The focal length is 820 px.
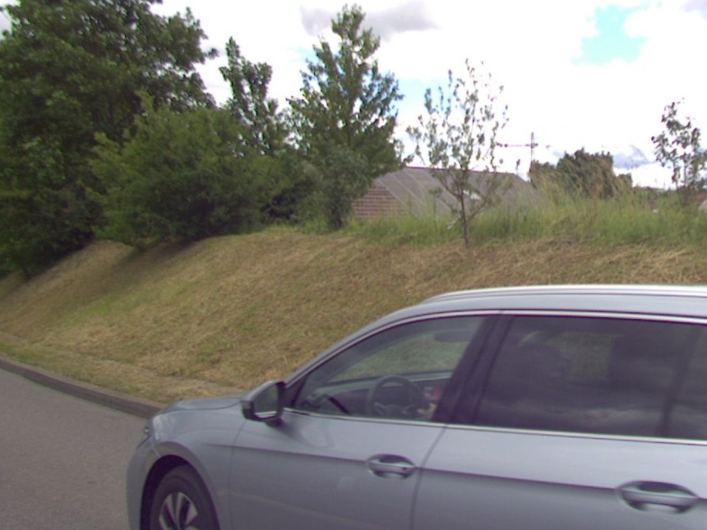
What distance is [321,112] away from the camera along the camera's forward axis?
706 inches

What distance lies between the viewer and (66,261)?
94.1ft

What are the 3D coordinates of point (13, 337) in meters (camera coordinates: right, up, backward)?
(-8.32, -1.77, -22.14)

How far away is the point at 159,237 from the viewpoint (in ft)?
72.5

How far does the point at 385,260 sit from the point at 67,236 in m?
17.8

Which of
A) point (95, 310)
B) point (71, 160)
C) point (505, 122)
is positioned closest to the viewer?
point (505, 122)

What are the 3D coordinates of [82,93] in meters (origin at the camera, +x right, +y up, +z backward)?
(-8.24, 5.19, -27.22)

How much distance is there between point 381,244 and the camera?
14.0 meters

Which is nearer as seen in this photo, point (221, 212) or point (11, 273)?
point (221, 212)

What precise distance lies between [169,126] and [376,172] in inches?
247

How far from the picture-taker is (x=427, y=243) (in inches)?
520

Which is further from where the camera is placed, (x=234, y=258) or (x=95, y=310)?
(x=95, y=310)

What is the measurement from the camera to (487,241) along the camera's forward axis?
39.8 ft

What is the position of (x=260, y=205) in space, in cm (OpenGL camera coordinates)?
(-242, 156, -2278)

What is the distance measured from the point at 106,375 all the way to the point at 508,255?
626cm

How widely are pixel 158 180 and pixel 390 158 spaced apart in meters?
6.81

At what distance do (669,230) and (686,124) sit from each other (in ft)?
5.65

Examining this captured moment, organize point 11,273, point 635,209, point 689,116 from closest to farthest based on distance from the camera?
point 689,116
point 635,209
point 11,273

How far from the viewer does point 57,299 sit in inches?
979

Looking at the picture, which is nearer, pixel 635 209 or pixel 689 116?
pixel 689 116

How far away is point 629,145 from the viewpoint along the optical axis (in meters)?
10.9

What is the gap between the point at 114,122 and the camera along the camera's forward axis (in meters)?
29.6

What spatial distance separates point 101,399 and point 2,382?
335 cm
